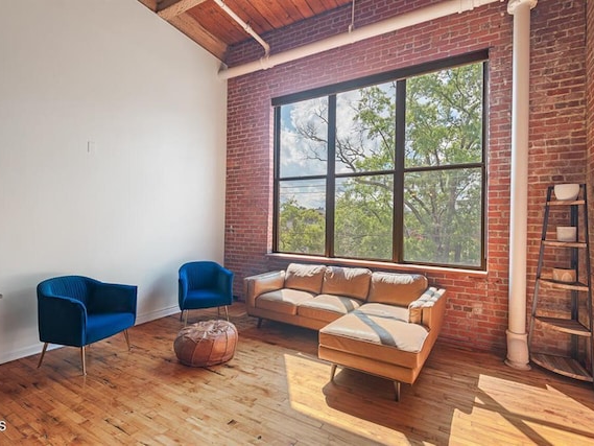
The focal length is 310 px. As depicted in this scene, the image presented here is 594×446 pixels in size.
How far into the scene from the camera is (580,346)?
274 centimetres

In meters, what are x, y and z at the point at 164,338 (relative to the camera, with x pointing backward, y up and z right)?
(-3.43, -1.28, -1.47)

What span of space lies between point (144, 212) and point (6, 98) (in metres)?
1.65

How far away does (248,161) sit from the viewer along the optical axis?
489 centimetres

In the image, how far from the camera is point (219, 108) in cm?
497

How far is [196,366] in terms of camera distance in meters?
2.76

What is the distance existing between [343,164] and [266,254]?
175cm

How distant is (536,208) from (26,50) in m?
5.07

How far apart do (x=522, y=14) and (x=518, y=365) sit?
10.7 feet

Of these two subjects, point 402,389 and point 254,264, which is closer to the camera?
point 402,389

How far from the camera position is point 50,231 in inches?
122

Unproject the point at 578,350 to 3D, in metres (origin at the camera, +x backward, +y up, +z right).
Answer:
(-2.75, -1.17, 2.59)

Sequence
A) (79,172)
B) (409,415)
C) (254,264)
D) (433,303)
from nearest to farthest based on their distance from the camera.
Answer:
(409,415)
(433,303)
(79,172)
(254,264)

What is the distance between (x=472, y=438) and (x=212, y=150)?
15.0 ft

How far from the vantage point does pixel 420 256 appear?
11.9ft

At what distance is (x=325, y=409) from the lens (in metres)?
2.15

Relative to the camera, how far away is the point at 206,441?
1.86 m

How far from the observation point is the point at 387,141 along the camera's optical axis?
12.7 feet

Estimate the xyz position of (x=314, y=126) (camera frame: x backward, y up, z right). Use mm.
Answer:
(-4475, 1408, 264)

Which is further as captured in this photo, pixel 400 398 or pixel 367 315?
pixel 367 315

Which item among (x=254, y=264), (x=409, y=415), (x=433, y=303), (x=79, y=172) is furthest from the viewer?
(x=254, y=264)

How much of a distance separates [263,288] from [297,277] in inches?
18.2

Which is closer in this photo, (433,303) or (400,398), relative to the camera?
(400,398)
